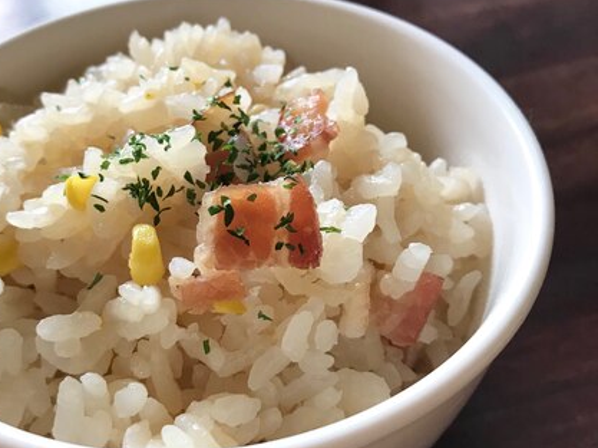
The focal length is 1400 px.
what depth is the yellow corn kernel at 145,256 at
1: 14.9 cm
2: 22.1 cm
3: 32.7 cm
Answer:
2: 22.1 cm
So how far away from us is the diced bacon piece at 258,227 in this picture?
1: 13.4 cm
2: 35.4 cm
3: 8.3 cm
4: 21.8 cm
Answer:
4: 21.8 cm
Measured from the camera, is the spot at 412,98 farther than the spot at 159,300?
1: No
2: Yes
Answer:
2: Yes
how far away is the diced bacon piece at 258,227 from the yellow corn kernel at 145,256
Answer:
1.9 cm
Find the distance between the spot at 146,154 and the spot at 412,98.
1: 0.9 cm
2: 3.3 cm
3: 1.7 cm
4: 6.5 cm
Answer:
4: 6.5 cm
